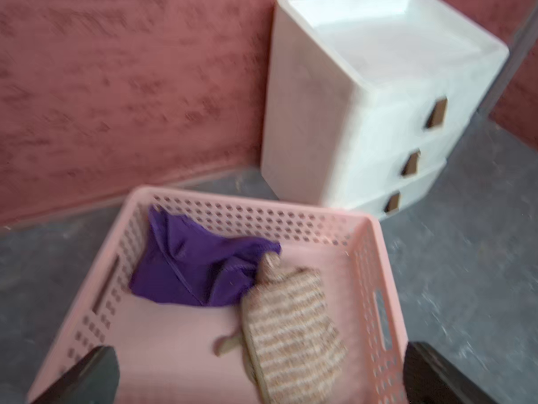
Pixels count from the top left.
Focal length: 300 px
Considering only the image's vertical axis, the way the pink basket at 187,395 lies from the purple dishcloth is down.
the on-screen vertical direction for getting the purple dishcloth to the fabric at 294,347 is down
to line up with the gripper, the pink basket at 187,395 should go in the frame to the right.
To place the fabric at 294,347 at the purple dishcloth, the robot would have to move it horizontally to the left in the image.
